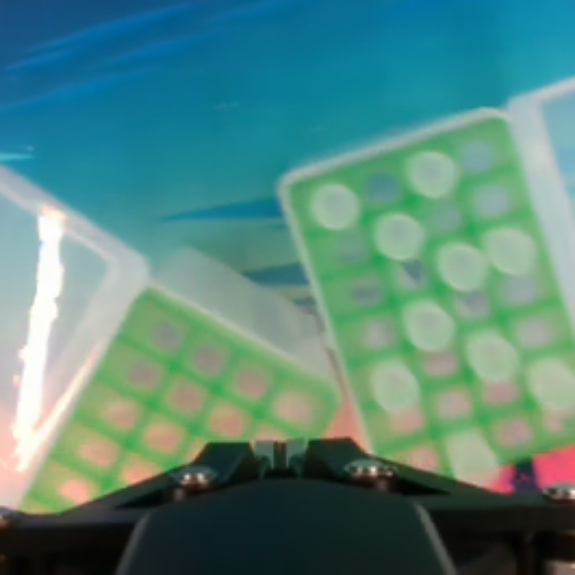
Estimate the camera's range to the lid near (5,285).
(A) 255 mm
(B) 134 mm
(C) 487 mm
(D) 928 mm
C

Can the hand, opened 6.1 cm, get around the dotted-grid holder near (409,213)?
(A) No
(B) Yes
A

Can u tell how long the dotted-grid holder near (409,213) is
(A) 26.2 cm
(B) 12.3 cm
B

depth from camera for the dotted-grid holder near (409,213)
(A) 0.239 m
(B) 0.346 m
B

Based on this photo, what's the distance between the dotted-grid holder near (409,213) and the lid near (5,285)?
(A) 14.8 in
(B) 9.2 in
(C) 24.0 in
B

